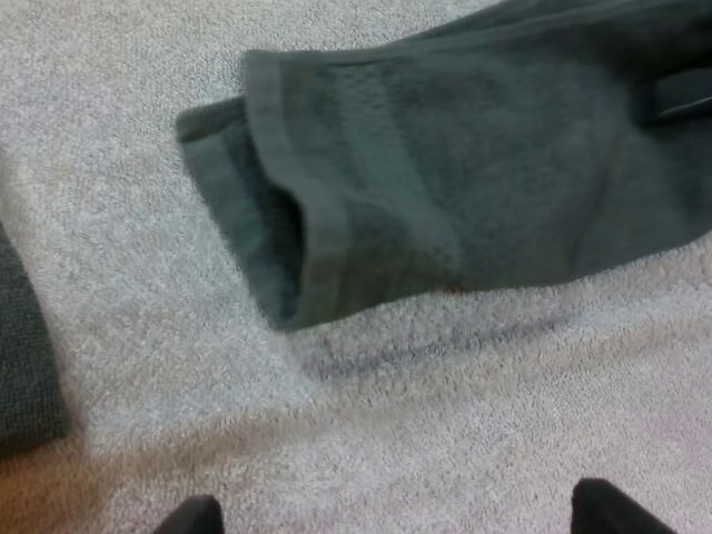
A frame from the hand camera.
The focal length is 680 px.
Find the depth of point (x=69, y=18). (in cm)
31.7 centimetres
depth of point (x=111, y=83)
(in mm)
316 millimetres
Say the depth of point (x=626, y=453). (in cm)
36.3 centimetres
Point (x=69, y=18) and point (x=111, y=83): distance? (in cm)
3.7 centimetres
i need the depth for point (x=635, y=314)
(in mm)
387 millimetres
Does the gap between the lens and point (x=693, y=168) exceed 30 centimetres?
yes
